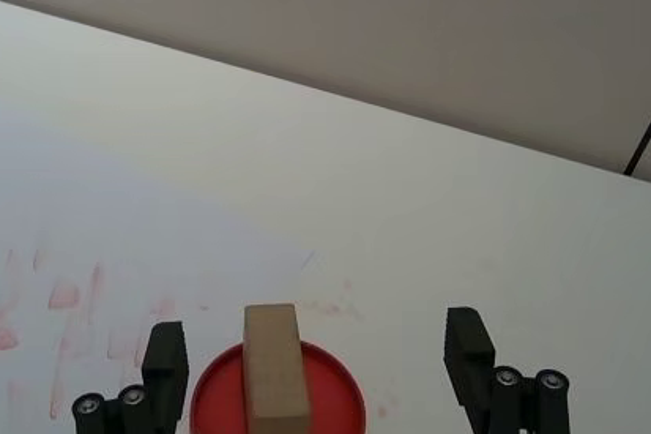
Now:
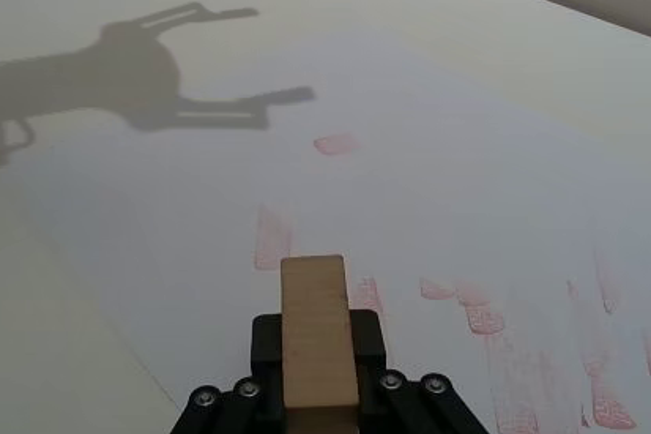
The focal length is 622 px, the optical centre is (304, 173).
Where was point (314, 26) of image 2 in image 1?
out of view
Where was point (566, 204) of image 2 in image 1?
[25, 194]
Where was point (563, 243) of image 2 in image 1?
[10, 225]
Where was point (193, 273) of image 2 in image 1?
out of view
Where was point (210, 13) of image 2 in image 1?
out of view
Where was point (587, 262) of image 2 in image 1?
[25, 235]
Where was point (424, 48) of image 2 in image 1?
out of view
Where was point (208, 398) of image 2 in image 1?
on the gripper
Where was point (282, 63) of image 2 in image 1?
out of view
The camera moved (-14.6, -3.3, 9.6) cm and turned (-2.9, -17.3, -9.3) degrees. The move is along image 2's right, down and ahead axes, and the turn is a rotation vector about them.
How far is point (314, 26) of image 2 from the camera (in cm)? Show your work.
Same point in image 1: out of view, so can't triangulate
Estimated depth ≈ 33.5 cm
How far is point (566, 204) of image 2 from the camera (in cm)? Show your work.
Same point in image 1: (25, 194)
Lens distortion: small
Without the rotation = (25, 194) rotated by (2.9, 17.3, 9.3) degrees = (231, 135)
Disparity in x = 231 - 566 = -335 px
Pixels from centre = 231 - 304 = -73 px
Depth = (focal length * move right - pixels from centre * move ahead) / disparity = (622 * (-14.6) - (-73) * 9.6) / (-335) = (-9081.2 - (-700.8)) / (-335) = -8380.4 / (-335) = 25.0 cm
